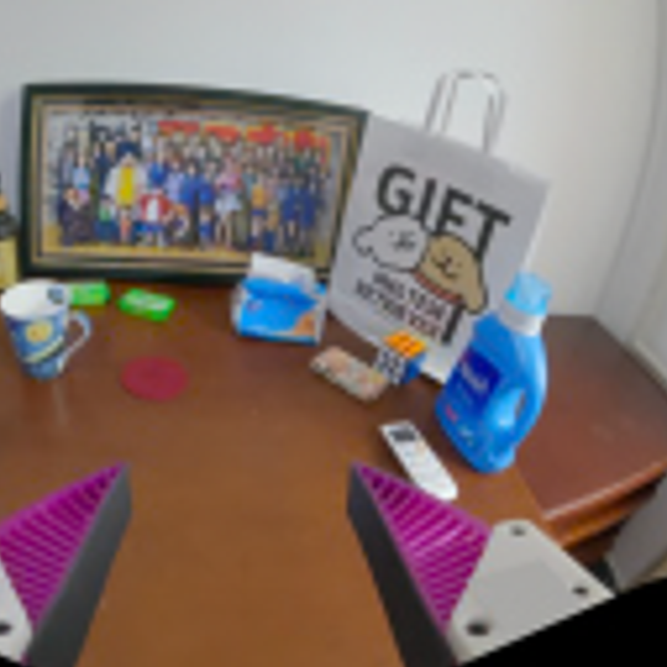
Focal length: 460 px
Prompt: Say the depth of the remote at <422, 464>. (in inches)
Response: 20.6 in

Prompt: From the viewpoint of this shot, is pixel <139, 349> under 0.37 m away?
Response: nope

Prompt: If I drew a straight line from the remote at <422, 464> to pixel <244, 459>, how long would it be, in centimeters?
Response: 20.8 cm

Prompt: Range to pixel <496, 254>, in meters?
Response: 0.591 m

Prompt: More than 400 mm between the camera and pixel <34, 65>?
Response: yep

